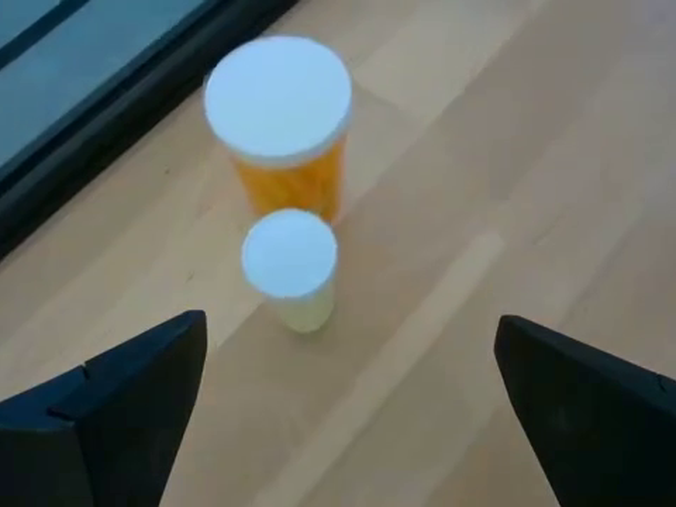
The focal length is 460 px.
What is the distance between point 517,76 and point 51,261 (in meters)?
0.23

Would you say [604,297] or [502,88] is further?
[502,88]

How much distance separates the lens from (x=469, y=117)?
214 millimetres

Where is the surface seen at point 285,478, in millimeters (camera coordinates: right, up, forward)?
(-19, -80, 160)

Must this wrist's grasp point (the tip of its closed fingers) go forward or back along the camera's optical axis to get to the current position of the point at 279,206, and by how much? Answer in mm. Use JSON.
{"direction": "forward", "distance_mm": 56}

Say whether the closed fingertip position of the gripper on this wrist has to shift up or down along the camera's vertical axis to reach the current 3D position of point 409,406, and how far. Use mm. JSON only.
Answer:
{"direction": "down", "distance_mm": 36}

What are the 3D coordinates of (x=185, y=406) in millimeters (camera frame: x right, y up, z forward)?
(-31, -31, 90)

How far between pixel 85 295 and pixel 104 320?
1.5 cm

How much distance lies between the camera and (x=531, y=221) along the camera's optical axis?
19.6 cm

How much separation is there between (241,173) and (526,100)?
0.14 meters

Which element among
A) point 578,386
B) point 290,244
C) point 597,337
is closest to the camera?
point 578,386

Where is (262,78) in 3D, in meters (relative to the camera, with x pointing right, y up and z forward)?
(-0.023, 0.054, 0.140)

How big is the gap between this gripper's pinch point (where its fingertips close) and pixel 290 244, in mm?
32

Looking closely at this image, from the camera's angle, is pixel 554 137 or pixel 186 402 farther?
pixel 554 137

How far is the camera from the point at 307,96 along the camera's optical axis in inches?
5.40

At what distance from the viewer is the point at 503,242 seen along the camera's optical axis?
0.631 feet

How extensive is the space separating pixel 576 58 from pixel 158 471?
0.25m

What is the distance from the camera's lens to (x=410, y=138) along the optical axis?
21.1 cm

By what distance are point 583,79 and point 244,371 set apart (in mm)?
204

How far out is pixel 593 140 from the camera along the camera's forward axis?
0.21 metres

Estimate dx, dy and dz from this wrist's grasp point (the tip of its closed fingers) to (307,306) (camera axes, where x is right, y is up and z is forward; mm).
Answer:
(-13, 4, 25)

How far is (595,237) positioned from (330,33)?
0.16m

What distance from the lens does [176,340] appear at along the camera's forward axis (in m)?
0.09

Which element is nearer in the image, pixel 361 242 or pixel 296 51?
pixel 296 51

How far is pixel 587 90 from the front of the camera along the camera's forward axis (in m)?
0.22

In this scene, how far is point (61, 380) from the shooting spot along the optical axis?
67mm

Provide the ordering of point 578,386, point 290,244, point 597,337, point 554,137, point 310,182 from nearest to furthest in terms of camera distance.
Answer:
point 578,386 → point 290,244 → point 310,182 → point 597,337 → point 554,137
